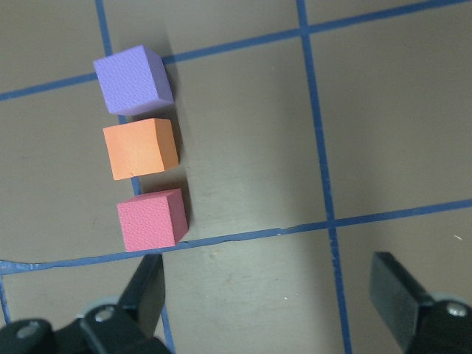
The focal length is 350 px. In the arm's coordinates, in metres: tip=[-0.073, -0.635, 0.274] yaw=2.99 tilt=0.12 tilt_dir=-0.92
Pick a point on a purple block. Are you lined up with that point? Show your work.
Purple block: pixel (131, 75)
Spot straight below the gripper: (275, 178)
Gap right in the image: about -0.154 m
Gap up in the image: about 0.123 m
Image right, in the arm's axes = (cos(yaw), sin(yaw)) = (cos(2.99), sin(2.99)) = (-0.989, 0.151)
Image up, in the arm's axes = (-sin(yaw), cos(yaw)) = (-0.151, -0.989)
Move = gap right * image right + gap up * image up = -0.154 * (-0.989, 0.151) + 0.123 * (-0.151, -0.989) = (0.134, -0.145) m
Goal = tip + move = (-0.073, -0.635) + (0.134, -0.145) = (0.061, -0.780) m
Length of the move = sqrt(0.134^2 + (-0.145)^2) = 0.197 m
Lined up (within 0.02 m)? 0.197 >= 0.02, so no
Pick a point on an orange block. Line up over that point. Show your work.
Orange block: pixel (141, 145)
Spot straight below the gripper: (275, 178)
Gap right in the image: about -0.149 m
Gap up in the image: about 0.047 m
Image right, in the arm's axes = (cos(yaw), sin(yaw)) = (cos(2.99), sin(2.99)) = (-0.989, 0.151)
Image up, in the arm's axes = (-sin(yaw), cos(yaw)) = (-0.151, -0.989)
Move = gap right * image right + gap up * image up = -0.149 * (-0.989, 0.151) + 0.047 * (-0.151, -0.989) = (0.140, -0.069) m
Goal = tip + move = (-0.073, -0.635) + (0.140, -0.069) = (0.067, -0.704) m
Length of the move = sqrt(0.140^2 + (-0.069)^2) = 0.156 m
Lined up to begin with (within 0.02 m)? 0.156 >= 0.02, so no
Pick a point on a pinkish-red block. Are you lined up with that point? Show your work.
Pinkish-red block: pixel (153, 220)
Spot straight below the gripper: (275, 178)
Gap right in the image: about -0.141 m
Gap up in the image: about -0.041 m
Image right, in the arm's axes = (cos(yaw), sin(yaw)) = (cos(2.99), sin(2.99)) = (-0.989, 0.151)
Image up, in the arm's axes = (-sin(yaw), cos(yaw)) = (-0.151, -0.989)
Move = gap right * image right + gap up * image up = -0.141 * (-0.989, 0.151) + (-0.041) * (-0.151, -0.989) = (0.146, 0.019) m
Goal = tip + move = (-0.073, -0.635) + (0.146, 0.019) = (0.073, -0.616) m
Length of the move = sqrt(0.146^2 + 0.019^2) = 0.147 m
Lined up (within 0.02 m)? 0.147 >= 0.02, so no
